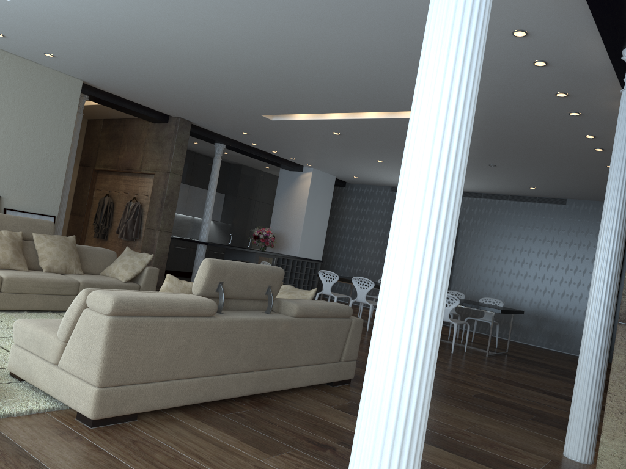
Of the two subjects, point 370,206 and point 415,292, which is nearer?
point 415,292

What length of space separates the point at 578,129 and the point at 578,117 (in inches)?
17.6

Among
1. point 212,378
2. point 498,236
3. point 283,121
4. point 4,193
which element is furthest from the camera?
point 498,236

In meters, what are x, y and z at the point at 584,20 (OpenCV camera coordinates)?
(1.88, -1.48, 3.75)

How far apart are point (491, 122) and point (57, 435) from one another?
5.63 m

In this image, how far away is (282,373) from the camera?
158 inches

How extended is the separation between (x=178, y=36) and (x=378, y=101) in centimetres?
238

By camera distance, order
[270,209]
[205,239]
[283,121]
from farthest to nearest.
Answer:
[270,209]
[205,239]
[283,121]

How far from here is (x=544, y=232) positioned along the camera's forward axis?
10950mm

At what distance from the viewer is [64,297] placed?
571 centimetres

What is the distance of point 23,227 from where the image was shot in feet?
19.6

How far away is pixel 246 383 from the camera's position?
3701 millimetres

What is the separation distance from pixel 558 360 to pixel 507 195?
389 centimetres

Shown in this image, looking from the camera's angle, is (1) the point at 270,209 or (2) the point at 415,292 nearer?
(2) the point at 415,292

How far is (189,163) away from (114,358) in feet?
34.5

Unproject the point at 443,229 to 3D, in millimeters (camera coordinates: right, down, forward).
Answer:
(329, -12, 1366)

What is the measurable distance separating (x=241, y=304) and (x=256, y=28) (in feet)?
8.31

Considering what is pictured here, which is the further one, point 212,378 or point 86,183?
point 86,183

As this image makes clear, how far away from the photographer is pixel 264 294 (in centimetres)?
405

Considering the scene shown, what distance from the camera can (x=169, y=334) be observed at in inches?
123

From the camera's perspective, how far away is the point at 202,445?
112 inches

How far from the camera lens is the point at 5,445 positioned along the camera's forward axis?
2457 millimetres

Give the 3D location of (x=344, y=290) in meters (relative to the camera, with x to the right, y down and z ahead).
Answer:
(0.79, 1.42, 13.61)
